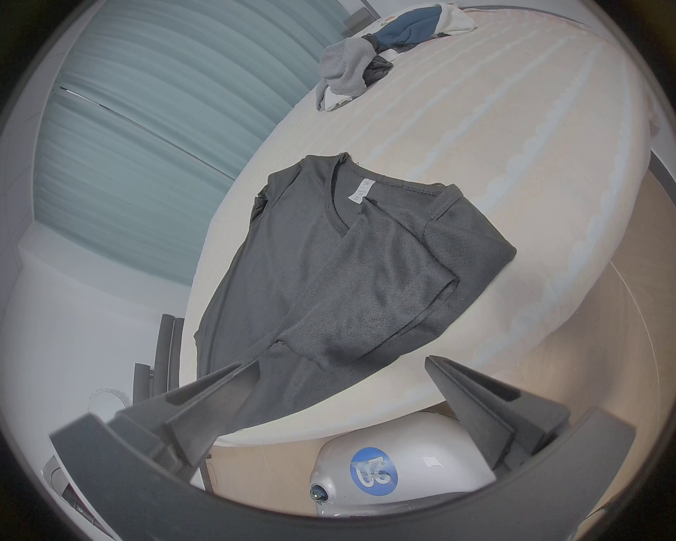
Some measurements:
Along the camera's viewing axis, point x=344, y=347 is 0.133 meters out.
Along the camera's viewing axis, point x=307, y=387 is 0.146 meters out.
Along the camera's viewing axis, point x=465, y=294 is 0.093 meters out.
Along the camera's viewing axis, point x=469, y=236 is 0.096 meters out.
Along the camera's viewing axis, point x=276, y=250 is 0.268 meters out.
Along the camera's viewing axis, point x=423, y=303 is 0.107 meters out.
